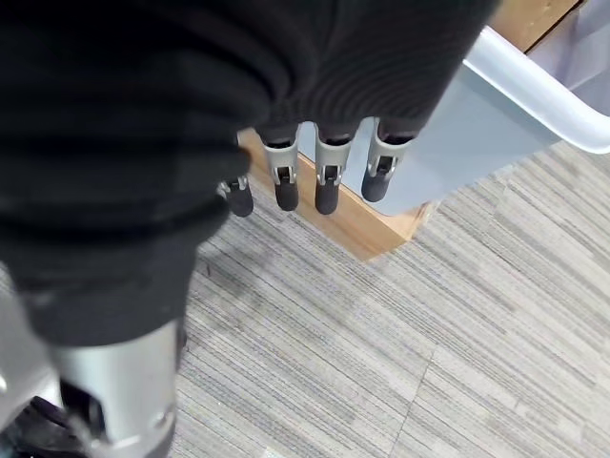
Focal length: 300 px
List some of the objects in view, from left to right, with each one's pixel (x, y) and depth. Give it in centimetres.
- wooden board: [366, 233]; 60.8 cm
- gray plastic bin: [503, 106]; 29.8 cm

